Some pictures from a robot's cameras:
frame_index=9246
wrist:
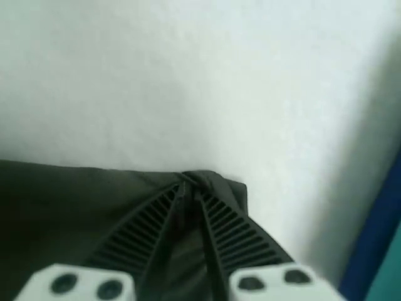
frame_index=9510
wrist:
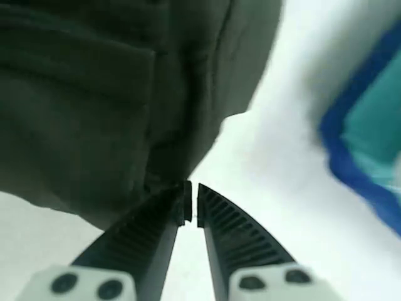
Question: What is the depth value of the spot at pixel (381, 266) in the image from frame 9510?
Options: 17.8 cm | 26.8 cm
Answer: 17.8 cm

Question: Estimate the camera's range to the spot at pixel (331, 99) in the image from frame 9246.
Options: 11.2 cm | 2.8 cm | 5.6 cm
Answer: 11.2 cm

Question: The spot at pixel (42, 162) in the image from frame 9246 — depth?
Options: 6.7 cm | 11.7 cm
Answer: 11.7 cm

